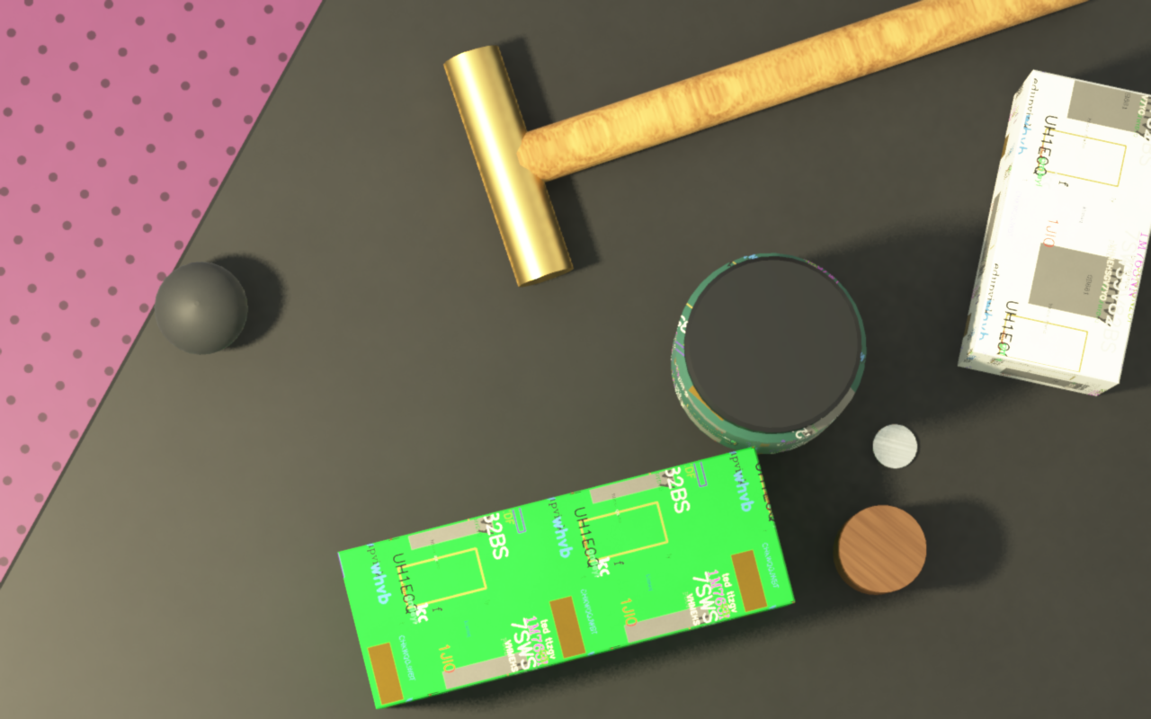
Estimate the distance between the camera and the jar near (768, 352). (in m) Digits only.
1.70

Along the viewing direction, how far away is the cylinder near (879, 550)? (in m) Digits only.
1.75

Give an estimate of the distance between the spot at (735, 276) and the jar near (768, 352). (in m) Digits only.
0.04

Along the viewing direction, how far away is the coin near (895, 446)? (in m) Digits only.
1.80

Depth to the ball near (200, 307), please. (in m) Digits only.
1.76

